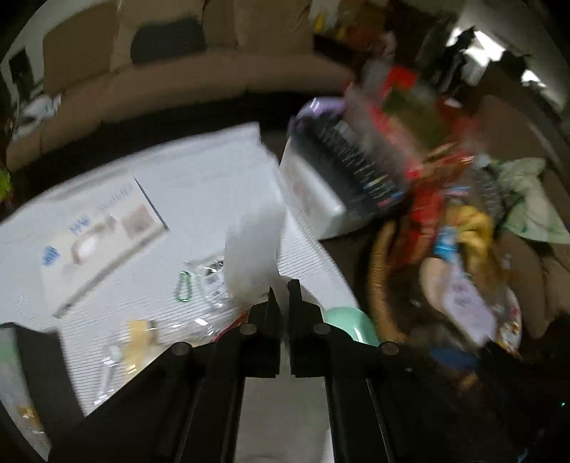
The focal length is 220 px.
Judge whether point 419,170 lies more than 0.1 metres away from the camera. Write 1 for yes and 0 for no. 1
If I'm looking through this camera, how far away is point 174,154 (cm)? 38.3 centimetres.
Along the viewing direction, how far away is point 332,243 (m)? 0.354 metres or so.
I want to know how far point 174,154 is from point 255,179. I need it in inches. Just about 7.0 inches.
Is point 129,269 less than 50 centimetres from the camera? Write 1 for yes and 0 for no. 1
